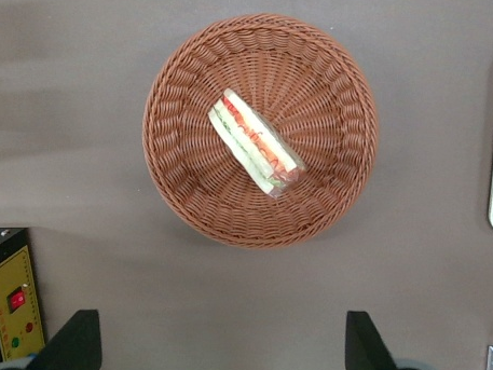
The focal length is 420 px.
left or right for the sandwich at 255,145 right
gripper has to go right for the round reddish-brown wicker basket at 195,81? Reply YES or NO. NO
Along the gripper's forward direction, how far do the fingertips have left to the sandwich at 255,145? about 329 mm
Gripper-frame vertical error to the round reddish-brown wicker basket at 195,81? up: 120 mm
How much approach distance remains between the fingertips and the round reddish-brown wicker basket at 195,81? about 411 mm
